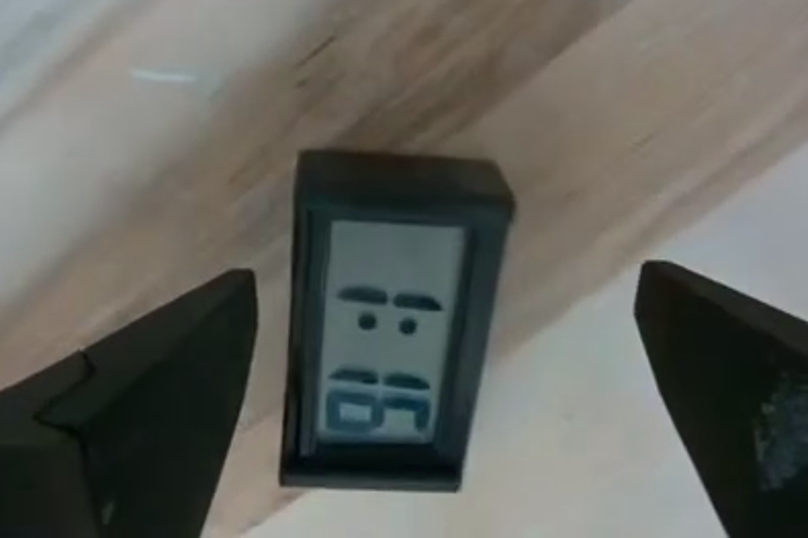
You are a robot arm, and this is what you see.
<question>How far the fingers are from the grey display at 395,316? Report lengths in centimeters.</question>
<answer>1.3 cm</answer>
